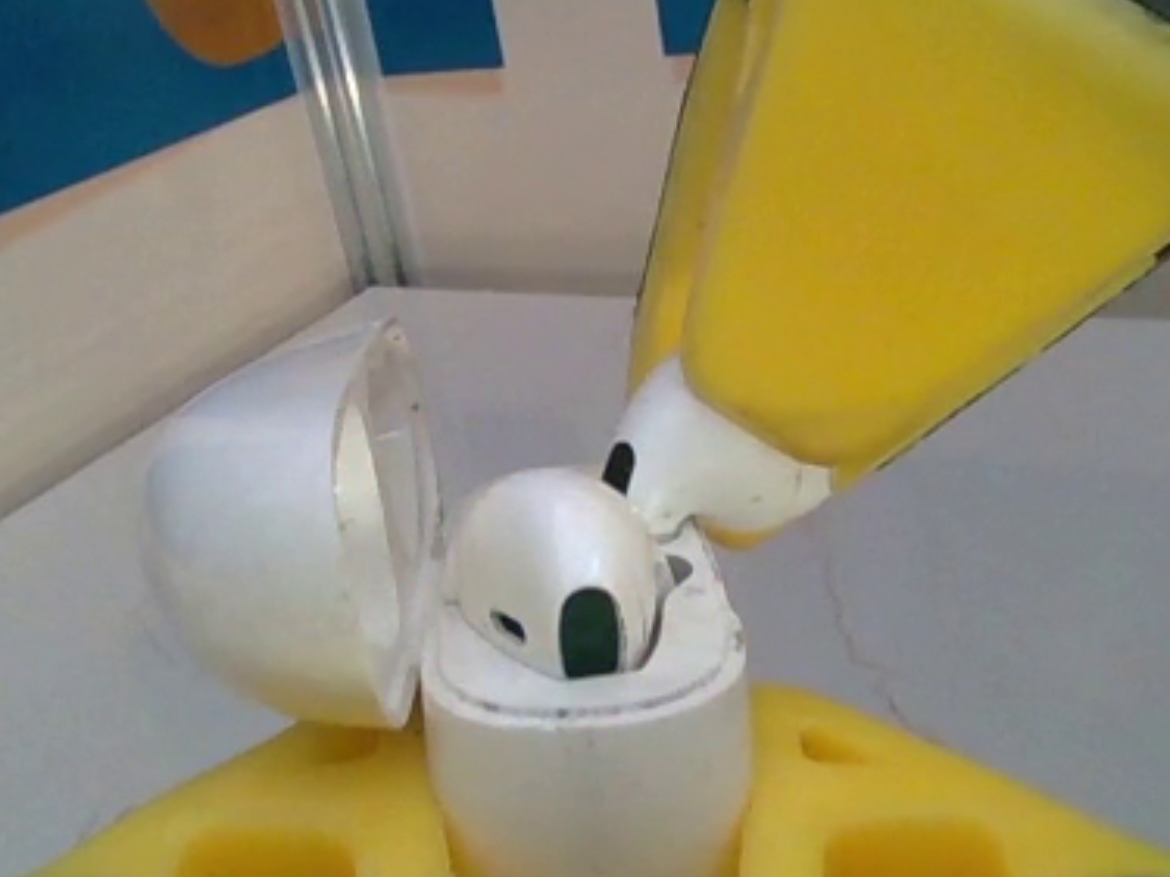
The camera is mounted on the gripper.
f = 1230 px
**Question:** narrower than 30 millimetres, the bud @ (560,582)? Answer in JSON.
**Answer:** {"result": true}

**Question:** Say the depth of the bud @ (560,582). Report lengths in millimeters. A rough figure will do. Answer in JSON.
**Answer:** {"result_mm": 71}

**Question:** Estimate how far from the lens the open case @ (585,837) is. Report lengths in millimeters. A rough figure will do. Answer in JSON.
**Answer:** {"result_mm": 67}

